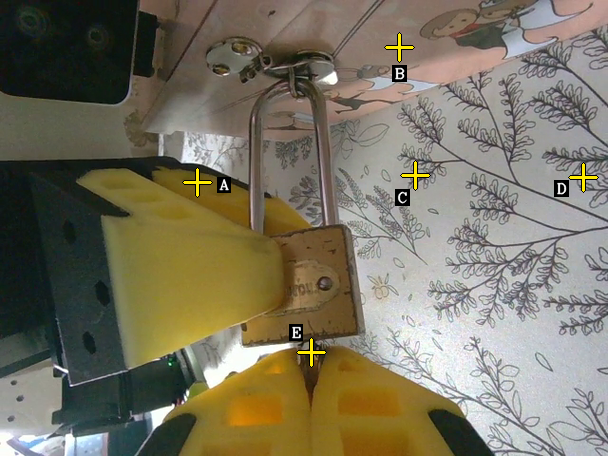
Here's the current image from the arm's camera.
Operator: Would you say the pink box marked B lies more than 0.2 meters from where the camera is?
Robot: no
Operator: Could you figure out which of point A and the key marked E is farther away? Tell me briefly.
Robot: My answer is point A.
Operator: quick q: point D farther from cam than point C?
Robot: no
